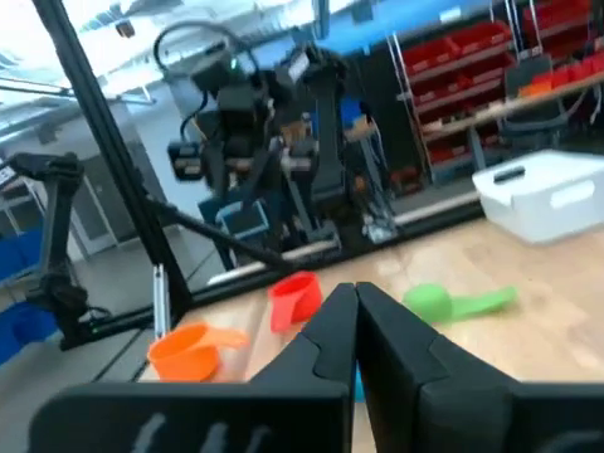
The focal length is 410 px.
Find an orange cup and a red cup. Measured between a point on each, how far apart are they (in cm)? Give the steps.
Orange cup: at (183, 354), depth ≈ 49.5 cm
Red cup: at (295, 295), depth ≈ 55.8 cm
Difference across the image ≈ 14.7 cm
Depth difference = 55.8 - 49.5 = 6.3 cm
Straight-line distance = √(difference across the image² + depth difference²) = √(14.7² + 6.3²) = 16.0 cm
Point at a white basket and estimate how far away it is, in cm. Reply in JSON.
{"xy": [553, 201], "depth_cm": 53.5}
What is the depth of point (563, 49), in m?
3.69
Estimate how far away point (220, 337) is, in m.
0.52
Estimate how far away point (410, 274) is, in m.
0.60
